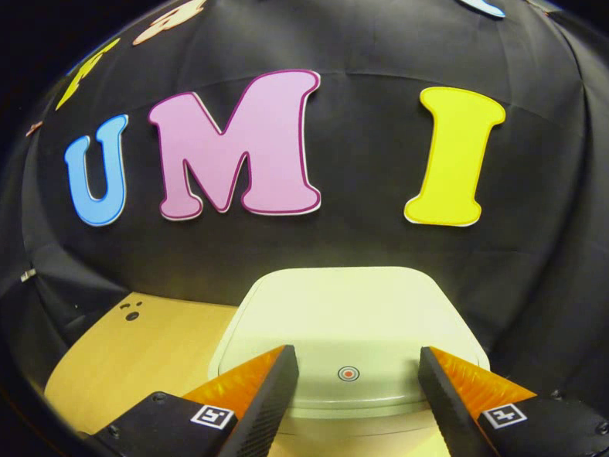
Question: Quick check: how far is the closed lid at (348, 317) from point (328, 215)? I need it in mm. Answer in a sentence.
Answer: The estimated distance from point (328, 215) to the closed lid at (348, 317) is 288 millimeters.

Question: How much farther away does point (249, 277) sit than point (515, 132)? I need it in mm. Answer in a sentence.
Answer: From the viewpoint, point (249, 277) is farther than point (515, 132) by approximately 286 millimeters.

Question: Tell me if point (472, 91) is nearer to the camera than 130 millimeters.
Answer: no

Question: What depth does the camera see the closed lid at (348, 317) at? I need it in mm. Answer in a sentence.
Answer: From where the picture was taken, the closed lid at (348, 317) is about 192 millimeters away.

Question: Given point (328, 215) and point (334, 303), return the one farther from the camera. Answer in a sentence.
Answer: Given point (328, 215) and point (334, 303), the farther one from the lens is point (328, 215).

